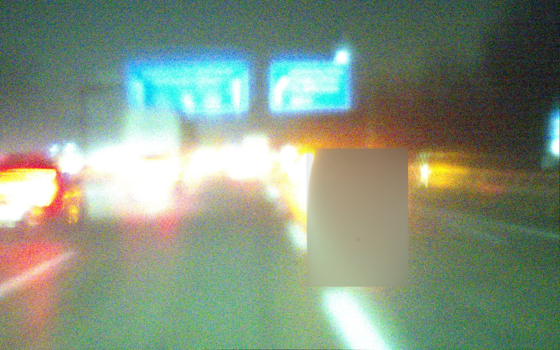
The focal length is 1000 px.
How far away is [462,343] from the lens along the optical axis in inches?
330

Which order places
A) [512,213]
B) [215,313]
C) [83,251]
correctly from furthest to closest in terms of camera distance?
[512,213], [83,251], [215,313]

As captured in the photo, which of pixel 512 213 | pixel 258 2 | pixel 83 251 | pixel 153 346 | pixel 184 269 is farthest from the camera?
pixel 258 2

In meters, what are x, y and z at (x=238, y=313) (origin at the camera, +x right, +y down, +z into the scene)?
(-0.40, 1.41, 10.03)

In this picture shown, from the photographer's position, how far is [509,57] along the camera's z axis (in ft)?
104

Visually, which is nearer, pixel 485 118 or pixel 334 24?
pixel 485 118

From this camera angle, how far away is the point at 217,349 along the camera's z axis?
8039 millimetres

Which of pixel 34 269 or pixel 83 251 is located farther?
pixel 83 251

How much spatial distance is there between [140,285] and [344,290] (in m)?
2.63

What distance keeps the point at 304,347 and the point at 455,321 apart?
1973 millimetres

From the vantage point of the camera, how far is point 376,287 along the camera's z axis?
11992 millimetres

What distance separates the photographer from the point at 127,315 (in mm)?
9846

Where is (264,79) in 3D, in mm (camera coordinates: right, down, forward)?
(-1017, -7071, 77315)

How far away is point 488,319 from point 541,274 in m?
3.93

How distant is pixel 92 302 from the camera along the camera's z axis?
415 inches

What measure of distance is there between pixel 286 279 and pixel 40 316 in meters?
3.91

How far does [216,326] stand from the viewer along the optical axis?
30.0 ft

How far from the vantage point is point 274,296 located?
11114mm

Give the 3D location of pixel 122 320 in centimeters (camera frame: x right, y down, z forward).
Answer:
(-145, 138, 931)

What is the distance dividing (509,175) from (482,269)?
1851 centimetres

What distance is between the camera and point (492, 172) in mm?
31893

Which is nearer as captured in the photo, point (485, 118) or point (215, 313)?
point (215, 313)

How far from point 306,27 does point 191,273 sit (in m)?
64.8
